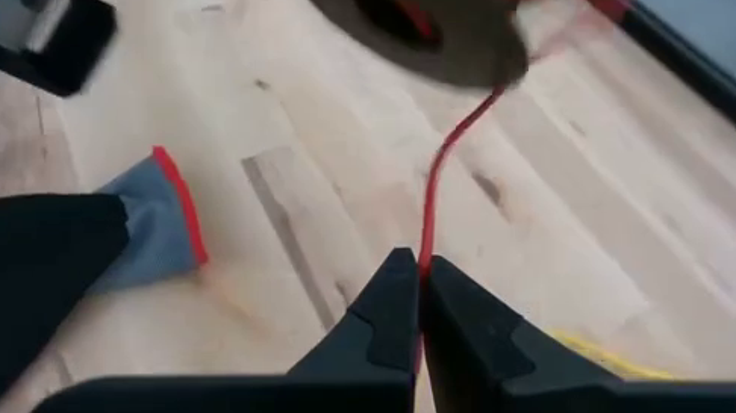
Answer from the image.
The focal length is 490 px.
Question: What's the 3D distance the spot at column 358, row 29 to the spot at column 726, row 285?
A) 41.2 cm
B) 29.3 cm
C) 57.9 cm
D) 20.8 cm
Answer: B

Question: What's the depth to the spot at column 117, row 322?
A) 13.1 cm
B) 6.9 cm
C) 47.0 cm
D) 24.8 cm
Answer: D

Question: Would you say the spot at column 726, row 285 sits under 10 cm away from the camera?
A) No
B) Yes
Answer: A

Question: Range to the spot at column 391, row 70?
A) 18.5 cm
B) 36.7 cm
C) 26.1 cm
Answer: B

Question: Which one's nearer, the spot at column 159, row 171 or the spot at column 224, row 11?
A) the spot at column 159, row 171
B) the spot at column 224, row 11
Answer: A

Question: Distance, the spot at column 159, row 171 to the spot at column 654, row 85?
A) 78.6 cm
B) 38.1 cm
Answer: B

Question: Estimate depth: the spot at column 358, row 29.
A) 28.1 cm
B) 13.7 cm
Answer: B

